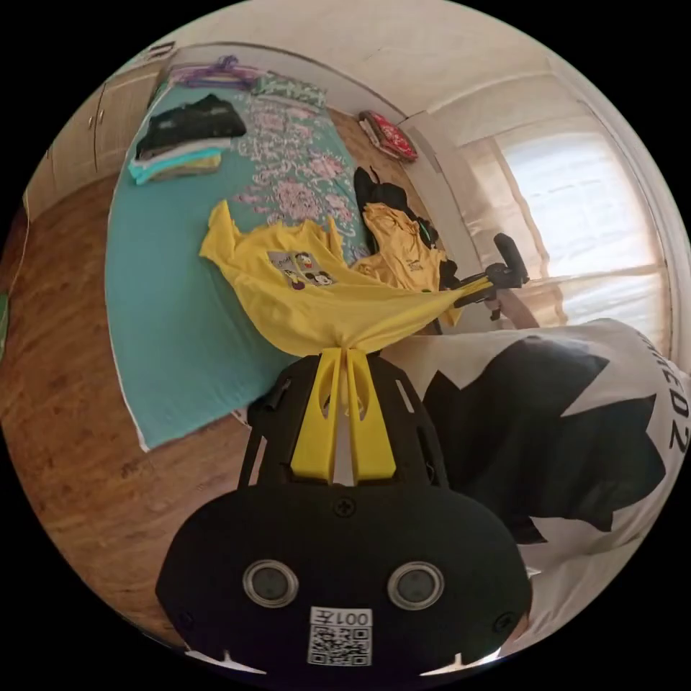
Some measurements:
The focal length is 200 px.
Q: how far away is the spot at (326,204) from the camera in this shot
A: 0.792 metres
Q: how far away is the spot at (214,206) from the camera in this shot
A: 0.477 metres
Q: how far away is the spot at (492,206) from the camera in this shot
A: 1.287 metres
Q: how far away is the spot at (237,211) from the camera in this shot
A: 0.531 metres
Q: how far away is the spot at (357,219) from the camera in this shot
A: 0.913 metres
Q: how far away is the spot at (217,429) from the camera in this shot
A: 0.853 metres
